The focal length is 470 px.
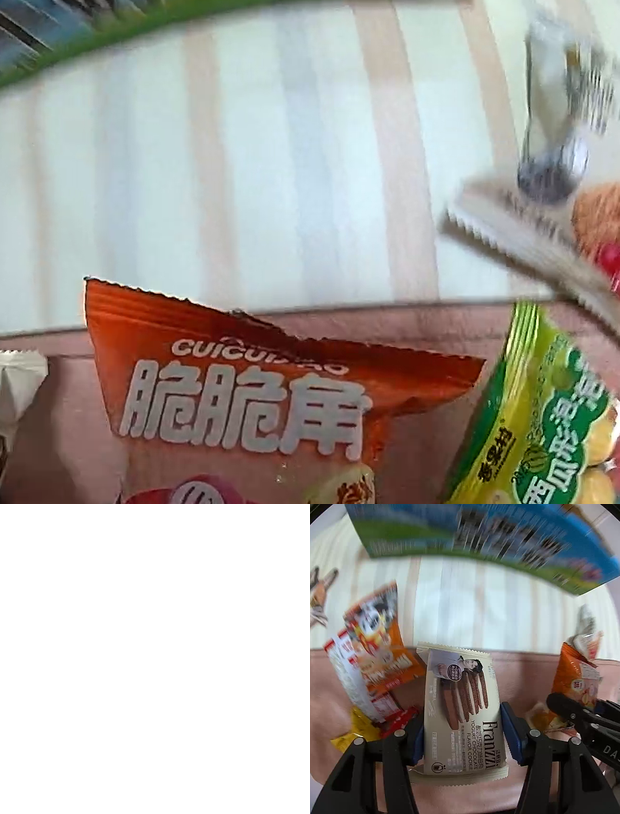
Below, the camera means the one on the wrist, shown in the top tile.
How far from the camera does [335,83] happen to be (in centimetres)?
15.3

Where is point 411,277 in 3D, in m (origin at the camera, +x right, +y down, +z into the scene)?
(0.030, 0.007, 0.138)

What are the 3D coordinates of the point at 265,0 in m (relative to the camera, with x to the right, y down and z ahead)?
(-0.013, -0.098, 0.164)

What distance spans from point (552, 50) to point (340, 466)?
0.482 ft

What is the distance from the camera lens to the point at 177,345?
8.6 cm

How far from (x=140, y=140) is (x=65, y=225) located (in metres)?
0.043

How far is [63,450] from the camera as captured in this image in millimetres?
156

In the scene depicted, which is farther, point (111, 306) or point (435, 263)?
point (435, 263)

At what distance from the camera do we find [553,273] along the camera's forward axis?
0.127 meters

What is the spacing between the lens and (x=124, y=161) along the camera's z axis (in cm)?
16.2

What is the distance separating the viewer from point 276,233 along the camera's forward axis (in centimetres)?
14.8

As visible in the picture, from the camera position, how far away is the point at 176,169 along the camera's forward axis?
15.8 centimetres

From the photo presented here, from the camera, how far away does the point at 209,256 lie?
151mm

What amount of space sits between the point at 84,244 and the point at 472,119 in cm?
14.0

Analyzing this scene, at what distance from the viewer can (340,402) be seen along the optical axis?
0.080 m

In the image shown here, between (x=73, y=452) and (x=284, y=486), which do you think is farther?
(x=73, y=452)

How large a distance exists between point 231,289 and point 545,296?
98 millimetres

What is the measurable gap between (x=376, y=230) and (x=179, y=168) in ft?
0.227

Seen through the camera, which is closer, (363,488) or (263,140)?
(363,488)

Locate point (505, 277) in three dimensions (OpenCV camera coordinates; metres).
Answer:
(0.058, 0.005, 0.133)

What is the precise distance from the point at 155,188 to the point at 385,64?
0.089 m
